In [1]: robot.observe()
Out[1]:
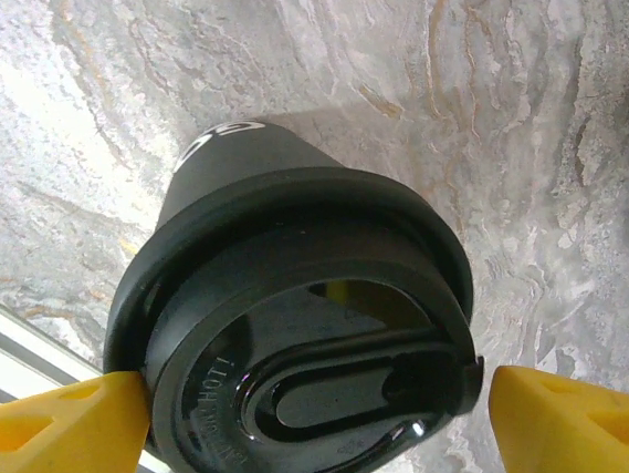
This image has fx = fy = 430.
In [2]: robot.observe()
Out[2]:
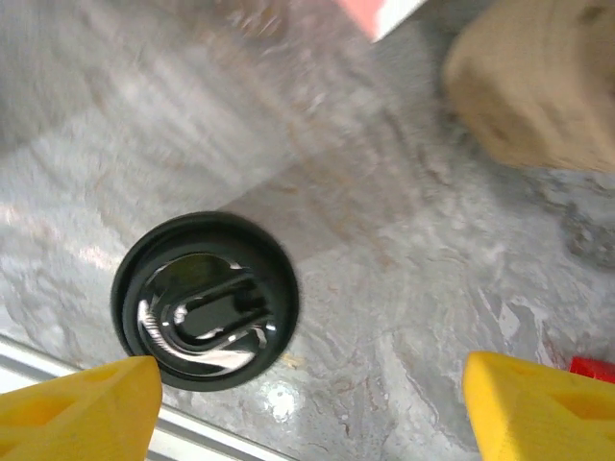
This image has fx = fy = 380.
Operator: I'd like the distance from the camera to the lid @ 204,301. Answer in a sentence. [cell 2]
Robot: The z-distance from the camera to the lid @ 204,301 is 0.16 m.
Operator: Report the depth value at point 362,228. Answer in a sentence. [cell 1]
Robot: The scene depth at point 362,228 is 0.09 m.
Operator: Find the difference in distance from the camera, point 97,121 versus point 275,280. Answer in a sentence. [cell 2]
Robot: Compared with point 275,280, point 97,121 is farther from the lens by 0.09 m.
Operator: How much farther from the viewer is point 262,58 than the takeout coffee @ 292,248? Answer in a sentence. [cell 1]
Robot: The depth offset of point 262,58 relative to the takeout coffee @ 292,248 is 0.09 m.
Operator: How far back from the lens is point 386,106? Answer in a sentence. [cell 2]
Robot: Looking through the camera, point 386,106 is about 0.28 m away.
